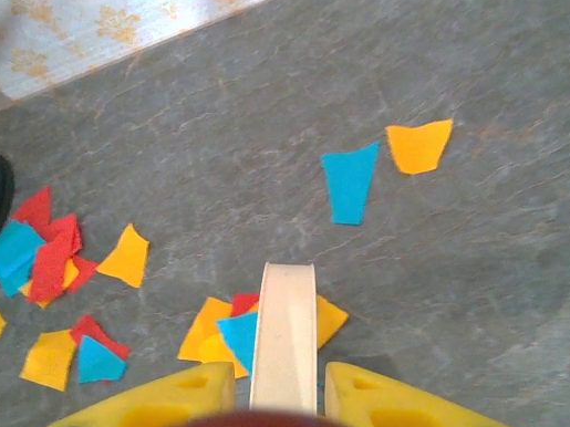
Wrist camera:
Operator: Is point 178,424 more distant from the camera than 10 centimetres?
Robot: no
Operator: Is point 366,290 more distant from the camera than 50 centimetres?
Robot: no
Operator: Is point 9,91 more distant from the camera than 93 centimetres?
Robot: no
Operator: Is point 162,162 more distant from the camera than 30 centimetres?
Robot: yes
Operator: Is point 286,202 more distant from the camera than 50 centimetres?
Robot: no
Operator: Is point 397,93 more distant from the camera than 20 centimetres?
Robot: yes
